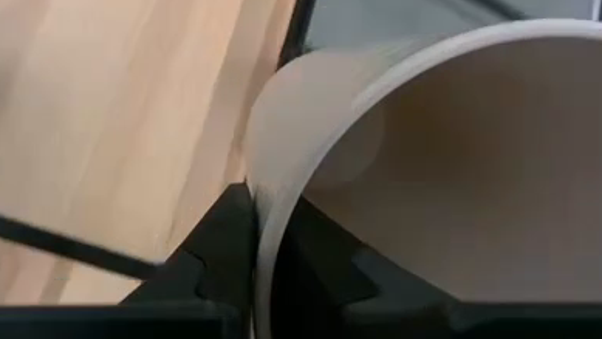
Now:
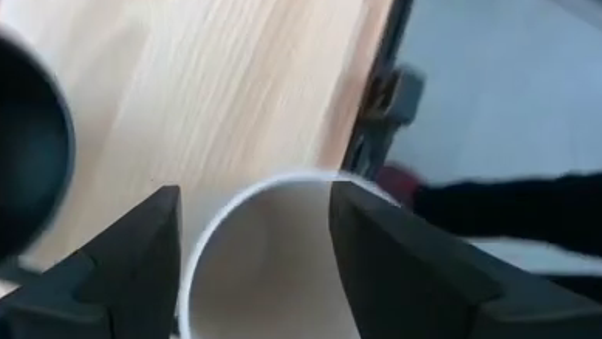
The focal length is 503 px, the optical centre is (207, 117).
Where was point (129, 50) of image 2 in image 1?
[34, 10]
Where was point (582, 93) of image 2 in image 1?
hidden
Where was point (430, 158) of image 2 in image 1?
hidden
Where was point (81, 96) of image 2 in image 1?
out of view
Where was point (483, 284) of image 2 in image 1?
on the gripper
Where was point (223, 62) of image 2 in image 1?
[123, 24]
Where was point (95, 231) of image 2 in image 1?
[1, 174]
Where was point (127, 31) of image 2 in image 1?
out of view
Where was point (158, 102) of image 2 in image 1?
[62, 58]
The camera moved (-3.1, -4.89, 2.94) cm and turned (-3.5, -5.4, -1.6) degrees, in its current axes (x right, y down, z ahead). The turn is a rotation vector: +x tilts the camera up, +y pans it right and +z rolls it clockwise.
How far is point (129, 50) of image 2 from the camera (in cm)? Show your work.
Match in image 1: (34, 10)
Lens distortion: small
Without the rotation = (34, 10) rotated by (3.5, 5.4, 1.6) degrees = (87, -23)
Parallax in y = -23 − 50 = -73 px
Pixels from centre = -23 − 117 = -140 px
Depth = (focal length × move down − pixels from centre × move ahead) ÷ parallax = (503 × (-4.89) − (-140) × 2.94) ÷ (-73) = (-2459.67 − (-411.6)) ÷ (-73) = -2048.07 ÷ (-73) = 28.1 cm
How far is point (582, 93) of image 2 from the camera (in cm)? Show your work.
Match in image 1: hidden, so can't triangulate
Depth ≈ 156.8 cm
